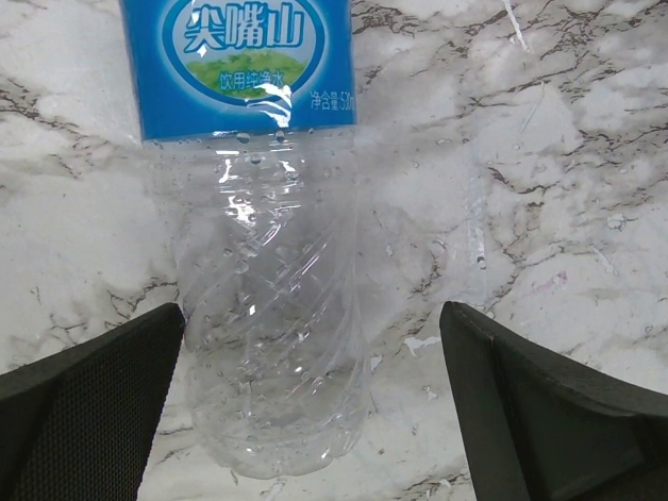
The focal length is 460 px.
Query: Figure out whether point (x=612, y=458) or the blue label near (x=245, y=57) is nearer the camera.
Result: point (x=612, y=458)
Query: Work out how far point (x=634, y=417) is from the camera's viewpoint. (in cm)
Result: around 6.0 cm
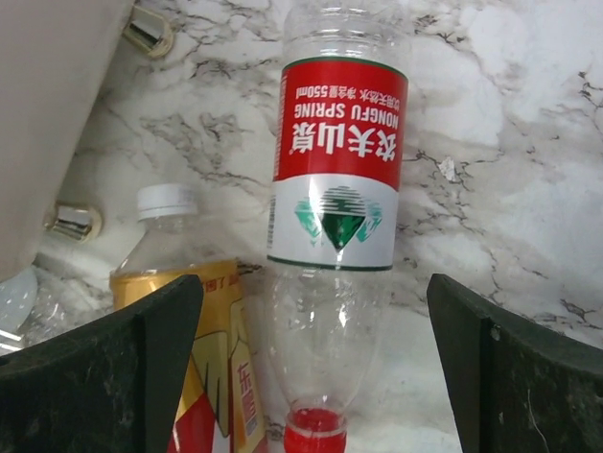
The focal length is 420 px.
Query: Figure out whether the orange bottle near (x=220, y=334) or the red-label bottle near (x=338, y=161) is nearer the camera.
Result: the red-label bottle
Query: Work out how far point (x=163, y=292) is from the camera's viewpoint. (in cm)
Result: around 12.6 cm
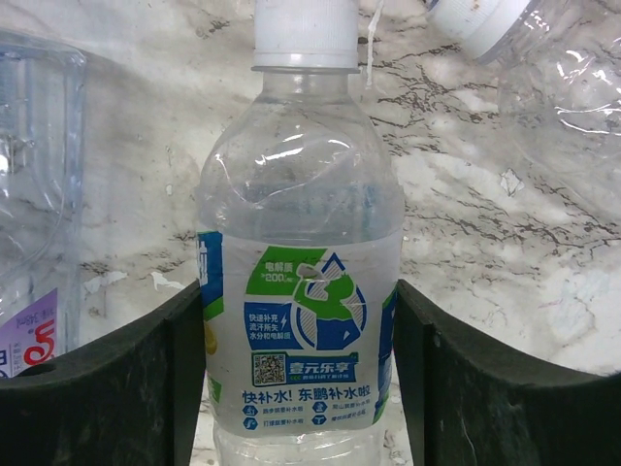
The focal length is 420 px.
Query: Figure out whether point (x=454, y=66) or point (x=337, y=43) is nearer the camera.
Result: point (x=337, y=43)
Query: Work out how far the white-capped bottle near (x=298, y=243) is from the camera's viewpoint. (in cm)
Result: around 11.2 cm
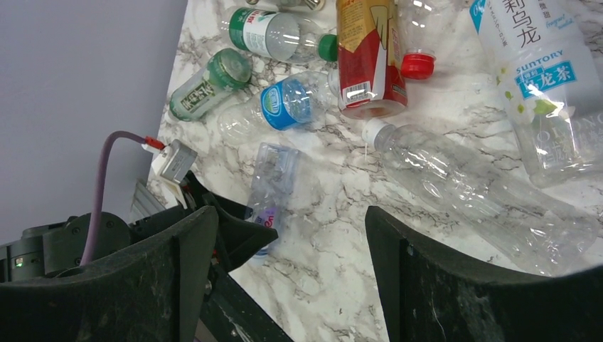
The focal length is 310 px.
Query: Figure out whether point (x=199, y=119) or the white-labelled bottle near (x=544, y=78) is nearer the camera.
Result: the white-labelled bottle near (x=544, y=78)
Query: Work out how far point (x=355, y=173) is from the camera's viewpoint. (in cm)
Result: around 39.6 cm
